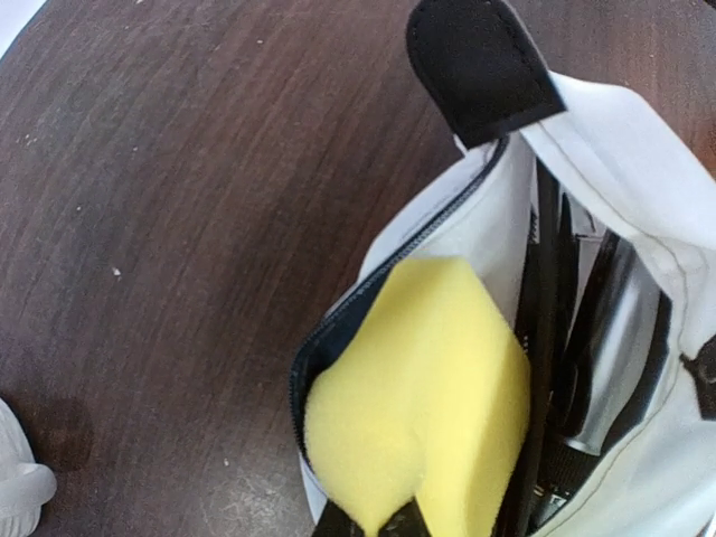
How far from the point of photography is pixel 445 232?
93mm

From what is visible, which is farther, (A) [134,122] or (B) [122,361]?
(A) [134,122]

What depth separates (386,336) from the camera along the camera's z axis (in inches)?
3.33

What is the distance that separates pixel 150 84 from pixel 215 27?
58 millimetres

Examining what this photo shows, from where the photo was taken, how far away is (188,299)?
0.17 metres

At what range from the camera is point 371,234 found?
176 millimetres

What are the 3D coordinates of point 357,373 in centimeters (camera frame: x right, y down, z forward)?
(-0.2, 2.1, 8.3)

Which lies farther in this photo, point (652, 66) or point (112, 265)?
point (652, 66)

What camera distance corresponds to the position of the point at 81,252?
6.75 inches

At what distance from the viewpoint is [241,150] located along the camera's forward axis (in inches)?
7.17

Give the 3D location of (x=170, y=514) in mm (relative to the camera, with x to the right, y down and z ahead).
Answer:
(-102, 121, 150)

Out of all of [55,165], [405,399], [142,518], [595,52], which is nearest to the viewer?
[405,399]

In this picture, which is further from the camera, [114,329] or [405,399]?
[114,329]

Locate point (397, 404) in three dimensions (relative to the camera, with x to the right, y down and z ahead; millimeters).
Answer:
(6, 27, 78)

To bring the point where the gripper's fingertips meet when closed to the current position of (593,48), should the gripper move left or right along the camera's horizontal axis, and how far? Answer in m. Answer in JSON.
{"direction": "right", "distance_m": 0.162}

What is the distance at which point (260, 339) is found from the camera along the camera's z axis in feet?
0.55

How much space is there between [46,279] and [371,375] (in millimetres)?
212

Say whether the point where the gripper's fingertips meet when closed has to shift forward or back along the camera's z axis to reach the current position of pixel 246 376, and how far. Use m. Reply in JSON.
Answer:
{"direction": "forward", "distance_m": 0.071}

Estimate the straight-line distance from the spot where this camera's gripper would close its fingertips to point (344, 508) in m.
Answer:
0.03

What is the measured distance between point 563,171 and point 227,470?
0.589 feet

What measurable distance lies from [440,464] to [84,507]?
21.3cm

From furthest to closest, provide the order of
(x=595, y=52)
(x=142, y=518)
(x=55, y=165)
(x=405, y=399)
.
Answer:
(x=595, y=52), (x=55, y=165), (x=142, y=518), (x=405, y=399)

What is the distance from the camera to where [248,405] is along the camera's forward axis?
0.16 metres

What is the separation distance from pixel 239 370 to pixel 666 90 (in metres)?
0.35

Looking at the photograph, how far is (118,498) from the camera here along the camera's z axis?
5.90 inches

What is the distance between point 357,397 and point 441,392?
0.02 m

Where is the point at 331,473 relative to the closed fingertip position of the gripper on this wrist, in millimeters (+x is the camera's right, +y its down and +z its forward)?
(-9, -12, -20)
